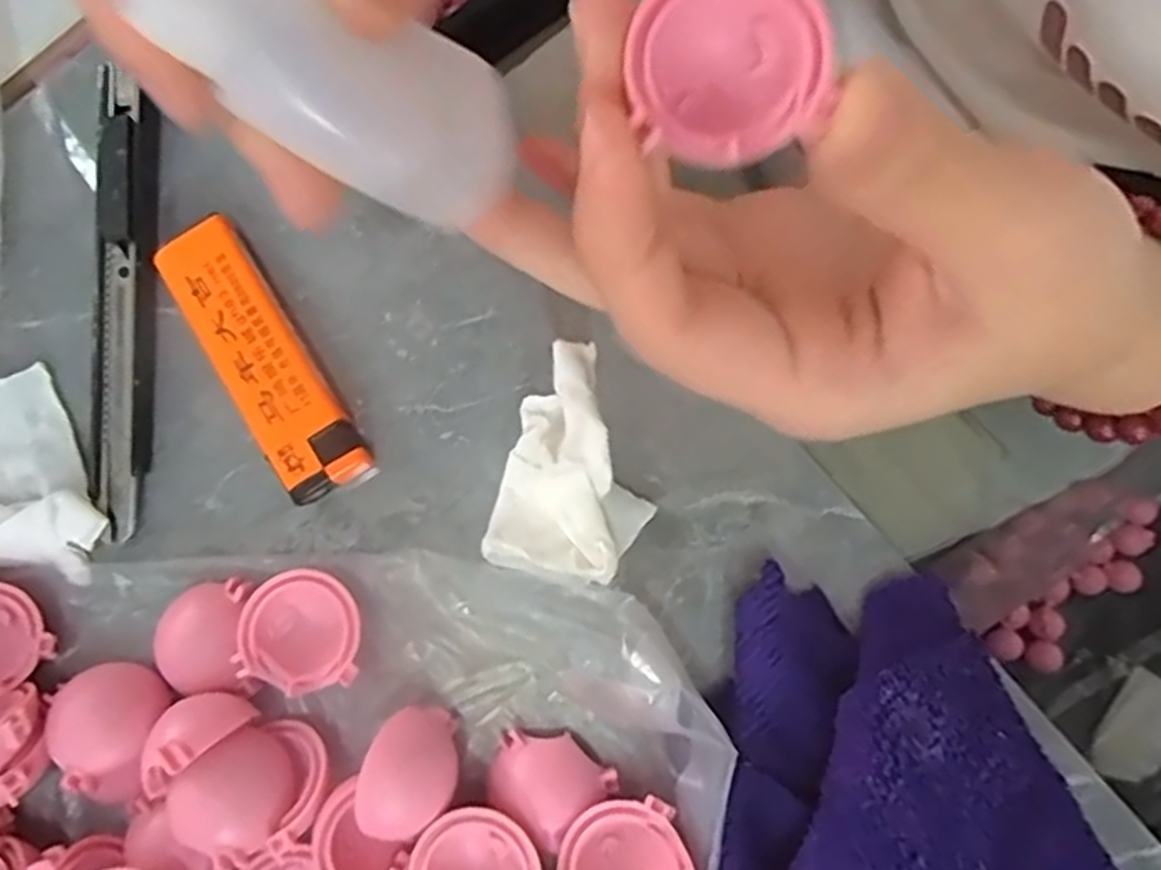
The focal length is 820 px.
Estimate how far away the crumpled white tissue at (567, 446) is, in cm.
20.5
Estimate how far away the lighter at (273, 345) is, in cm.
21.9
